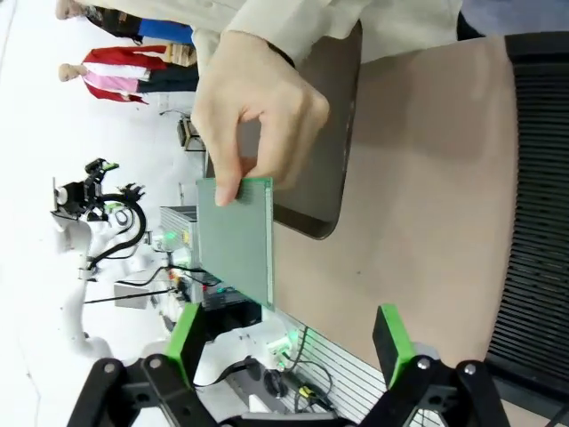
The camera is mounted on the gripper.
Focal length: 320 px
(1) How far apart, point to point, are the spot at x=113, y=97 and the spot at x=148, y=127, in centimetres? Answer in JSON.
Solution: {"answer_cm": 61}
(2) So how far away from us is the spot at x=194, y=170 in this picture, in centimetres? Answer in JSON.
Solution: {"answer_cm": 303}
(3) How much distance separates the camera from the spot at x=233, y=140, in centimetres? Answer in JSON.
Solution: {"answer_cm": 21}
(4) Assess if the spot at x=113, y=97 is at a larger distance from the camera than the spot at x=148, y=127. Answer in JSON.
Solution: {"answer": false}
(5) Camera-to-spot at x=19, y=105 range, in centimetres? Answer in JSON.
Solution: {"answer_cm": 184}
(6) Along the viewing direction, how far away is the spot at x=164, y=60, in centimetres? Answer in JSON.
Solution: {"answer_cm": 202}
